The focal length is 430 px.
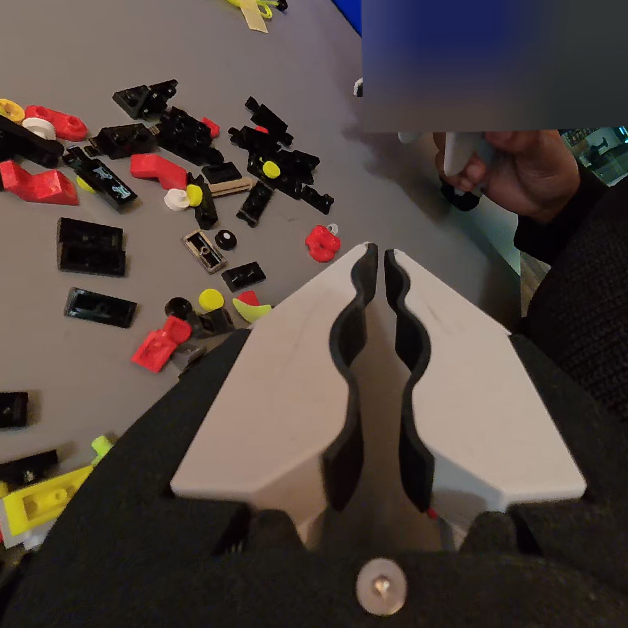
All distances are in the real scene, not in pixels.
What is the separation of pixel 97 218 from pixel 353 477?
4.60 inches

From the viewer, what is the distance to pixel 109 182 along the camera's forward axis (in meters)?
0.148

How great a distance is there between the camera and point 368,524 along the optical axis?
162mm

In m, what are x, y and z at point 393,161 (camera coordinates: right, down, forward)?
(0.061, -0.113, 0.305)

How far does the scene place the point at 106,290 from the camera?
0.140 metres

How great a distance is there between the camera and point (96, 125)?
0.532 ft

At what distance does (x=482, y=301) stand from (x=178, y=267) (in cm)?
22.8

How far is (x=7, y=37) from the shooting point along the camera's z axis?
0.155 metres

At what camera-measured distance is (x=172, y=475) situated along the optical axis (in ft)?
0.238

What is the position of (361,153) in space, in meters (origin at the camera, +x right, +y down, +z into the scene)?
(0.034, -0.106, 0.277)

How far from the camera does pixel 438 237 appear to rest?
30.3cm

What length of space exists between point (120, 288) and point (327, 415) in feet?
0.303

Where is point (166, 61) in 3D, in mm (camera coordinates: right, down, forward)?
(-62, -111, 197)

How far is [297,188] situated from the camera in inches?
8.35

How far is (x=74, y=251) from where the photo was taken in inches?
5.33

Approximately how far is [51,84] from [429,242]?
0.706 ft

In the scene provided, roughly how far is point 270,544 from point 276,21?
310mm
